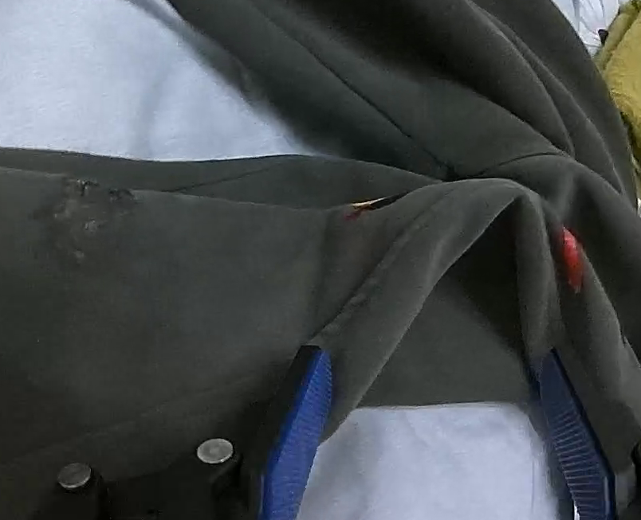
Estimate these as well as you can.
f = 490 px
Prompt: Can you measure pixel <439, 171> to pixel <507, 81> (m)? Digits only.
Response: 0.04

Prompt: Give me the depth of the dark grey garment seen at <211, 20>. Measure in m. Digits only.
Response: 0.16

